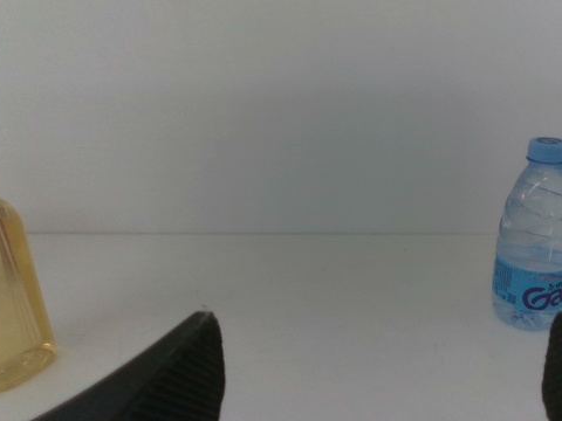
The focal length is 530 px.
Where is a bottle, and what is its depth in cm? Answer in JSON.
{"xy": [537, 237], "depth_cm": 43.7}
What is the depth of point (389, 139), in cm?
61.6
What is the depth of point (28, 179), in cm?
64.7
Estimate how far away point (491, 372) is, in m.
0.414
